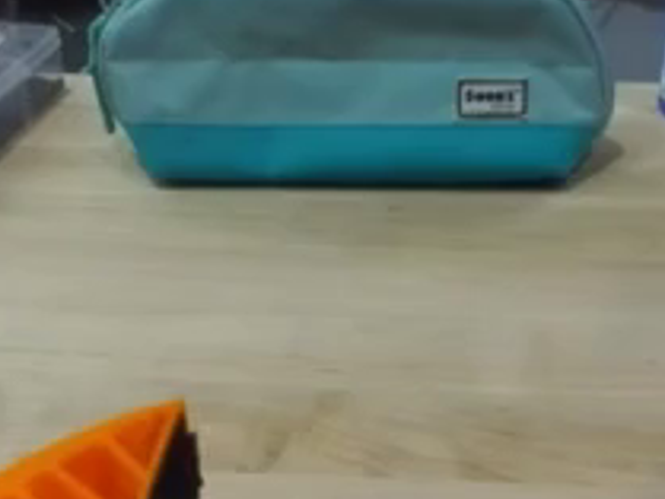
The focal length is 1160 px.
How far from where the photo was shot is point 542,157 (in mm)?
550

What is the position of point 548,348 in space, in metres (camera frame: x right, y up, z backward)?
(0.086, -0.039, -0.455)

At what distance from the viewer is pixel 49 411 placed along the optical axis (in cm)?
44.4

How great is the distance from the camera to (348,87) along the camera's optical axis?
0.559m

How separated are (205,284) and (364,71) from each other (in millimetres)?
130

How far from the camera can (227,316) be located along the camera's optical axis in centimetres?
48.8

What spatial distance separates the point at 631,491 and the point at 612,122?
27.4cm

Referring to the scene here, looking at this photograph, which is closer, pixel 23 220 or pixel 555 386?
pixel 555 386

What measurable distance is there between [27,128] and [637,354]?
1.168 feet

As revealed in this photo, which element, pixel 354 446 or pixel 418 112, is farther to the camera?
pixel 418 112

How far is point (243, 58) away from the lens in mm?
563

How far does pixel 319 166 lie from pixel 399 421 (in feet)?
0.582

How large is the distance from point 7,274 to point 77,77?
7.80 inches

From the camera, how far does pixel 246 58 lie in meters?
0.563

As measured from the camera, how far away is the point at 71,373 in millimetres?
464

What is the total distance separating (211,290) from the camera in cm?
50.4

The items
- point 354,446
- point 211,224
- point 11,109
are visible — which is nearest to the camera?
point 354,446

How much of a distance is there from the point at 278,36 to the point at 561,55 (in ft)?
0.433

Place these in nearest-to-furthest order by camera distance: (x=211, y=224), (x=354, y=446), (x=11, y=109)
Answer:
(x=354, y=446)
(x=211, y=224)
(x=11, y=109)

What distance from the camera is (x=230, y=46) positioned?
1.840 ft

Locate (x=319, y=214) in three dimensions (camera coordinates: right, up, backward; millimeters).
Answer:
(-5, 16, -552)

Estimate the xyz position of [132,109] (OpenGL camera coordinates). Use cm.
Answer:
(-9.4, 6.6, -57.5)

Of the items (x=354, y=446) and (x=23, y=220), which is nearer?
(x=354, y=446)
